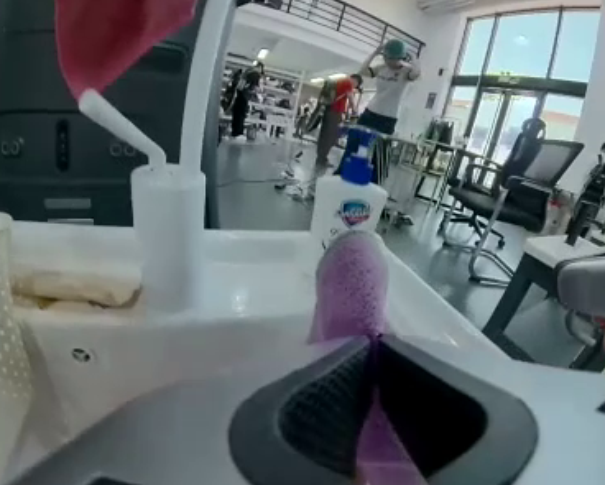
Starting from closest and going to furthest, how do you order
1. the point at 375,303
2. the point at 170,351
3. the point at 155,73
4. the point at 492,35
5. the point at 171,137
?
the point at 375,303
the point at 170,351
the point at 155,73
the point at 171,137
the point at 492,35

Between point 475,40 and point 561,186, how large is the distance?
3.900 meters

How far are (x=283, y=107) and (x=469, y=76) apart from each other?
13.781 feet

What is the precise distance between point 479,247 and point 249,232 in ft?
4.509

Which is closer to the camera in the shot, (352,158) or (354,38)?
(352,158)

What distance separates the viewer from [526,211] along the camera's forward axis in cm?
106.9

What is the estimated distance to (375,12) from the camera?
3.868 m

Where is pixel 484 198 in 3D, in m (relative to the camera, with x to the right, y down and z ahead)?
(1.122, -0.259, 1.258)

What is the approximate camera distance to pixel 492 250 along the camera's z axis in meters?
1.634

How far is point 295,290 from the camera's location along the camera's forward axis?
0.867 feet

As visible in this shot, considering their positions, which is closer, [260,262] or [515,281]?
[260,262]

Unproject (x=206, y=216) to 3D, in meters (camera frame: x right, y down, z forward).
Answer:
(-0.220, -0.056, 0.570)

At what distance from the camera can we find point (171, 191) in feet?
0.570

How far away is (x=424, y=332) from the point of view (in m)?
0.219

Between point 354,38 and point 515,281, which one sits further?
point 354,38

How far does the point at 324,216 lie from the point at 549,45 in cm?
566.1

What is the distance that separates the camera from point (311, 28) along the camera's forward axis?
13.043ft

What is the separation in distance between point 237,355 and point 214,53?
0.251 metres

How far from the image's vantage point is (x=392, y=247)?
4.948 ft

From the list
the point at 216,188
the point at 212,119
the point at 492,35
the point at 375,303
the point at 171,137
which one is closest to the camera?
the point at 375,303

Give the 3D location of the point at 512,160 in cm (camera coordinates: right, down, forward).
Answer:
(145.6, -56.2, 127.9)

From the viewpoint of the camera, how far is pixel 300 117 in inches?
202.40

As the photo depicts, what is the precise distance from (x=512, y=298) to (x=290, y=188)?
6.200 ft
